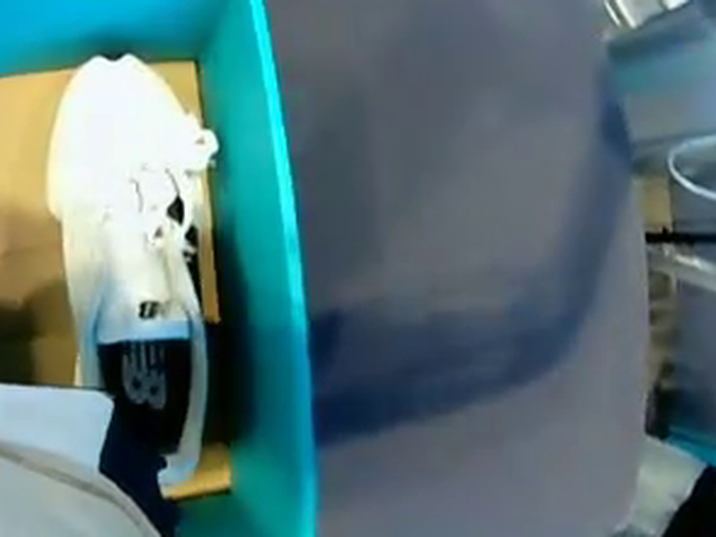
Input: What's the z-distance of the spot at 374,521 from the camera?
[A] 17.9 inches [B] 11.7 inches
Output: A
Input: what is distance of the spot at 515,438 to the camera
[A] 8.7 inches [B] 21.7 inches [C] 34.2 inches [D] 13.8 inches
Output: B
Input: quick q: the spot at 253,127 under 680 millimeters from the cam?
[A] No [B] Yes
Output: B
